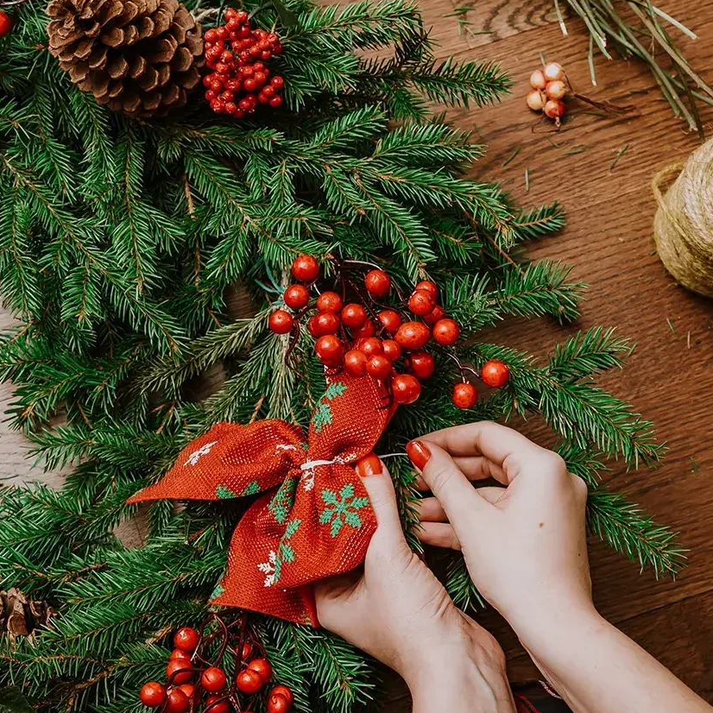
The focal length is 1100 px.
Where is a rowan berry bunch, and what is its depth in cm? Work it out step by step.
Location: (380, 331)
Endpoints: (287, 288), (504, 383)
Apparent span = √((504 − 287)² + (383 − 288)²) = 237 px
Physical span ≈ 12.5 cm
Distance from the camera = focal length × physical span / apparent span = 1100 × 12.5 / 237 = 58.0 cm
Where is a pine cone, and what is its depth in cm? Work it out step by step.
Location: (126, 44)
Endpoints: (48, 3), (196, 83)
Apparent span = √((196 − 48)² + (83 − 3)²) = 168 px
Physical span ≈ 9.2 cm
Distance from the camera = focal length × physical span / apparent span = 1100 × 9.2 / 168 = 60.2 cm
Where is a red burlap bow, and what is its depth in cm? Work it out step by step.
Location: (293, 497)
Endpoints: (221, 603), (365, 376)
Apparent span = √((365 − 221)² + (603 − 376)²) = 269 px
Physical span ≈ 14.4 cm
Distance from the camera = focal length × physical span / apparent span = 1100 × 14.4 / 269 = 58.9 cm
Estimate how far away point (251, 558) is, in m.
0.596
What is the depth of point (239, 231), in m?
0.628
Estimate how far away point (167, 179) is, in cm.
66.8
